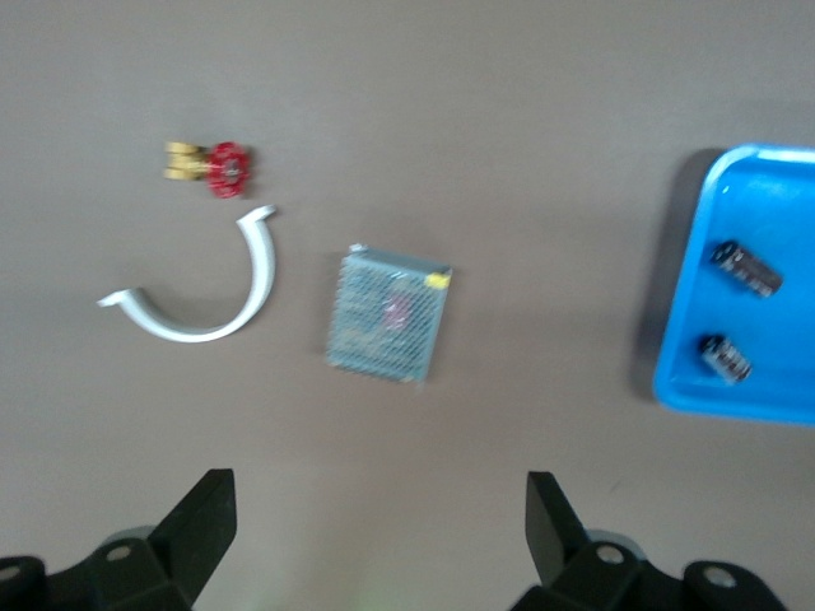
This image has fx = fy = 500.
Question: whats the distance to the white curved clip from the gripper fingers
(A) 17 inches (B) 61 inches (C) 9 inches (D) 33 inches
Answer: (A) 17 inches

